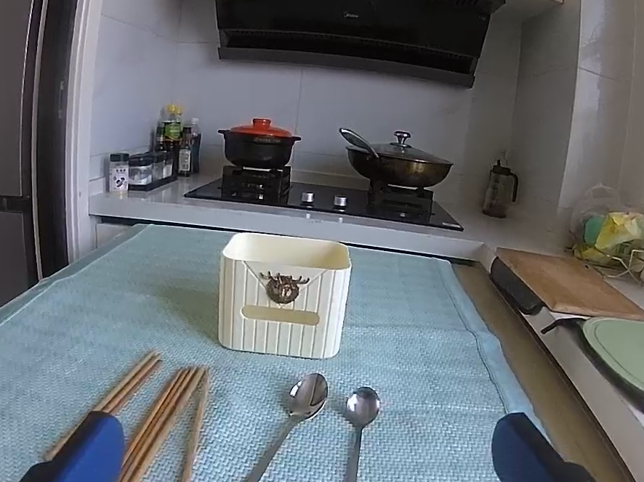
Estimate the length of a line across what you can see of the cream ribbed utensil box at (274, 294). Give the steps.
Real span: about 15.7 cm
Opposite edges: (220, 289), (345, 301)
Span in the image = sqrt((345 - 220)^2 + (301 - 289)^2) = 126 px
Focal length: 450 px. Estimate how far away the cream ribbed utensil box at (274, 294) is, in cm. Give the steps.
Distance from the camera = focal length * real span / span in the image = 450 * 15.7 / 126 = 56.1 cm
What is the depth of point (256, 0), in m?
1.234
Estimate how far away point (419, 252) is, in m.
1.065
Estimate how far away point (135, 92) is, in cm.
125.2
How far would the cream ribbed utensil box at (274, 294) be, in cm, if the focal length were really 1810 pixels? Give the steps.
Distance from the camera = focal length * real span / span in the image = 1810 * 15.7 / 126 = 225.5 cm
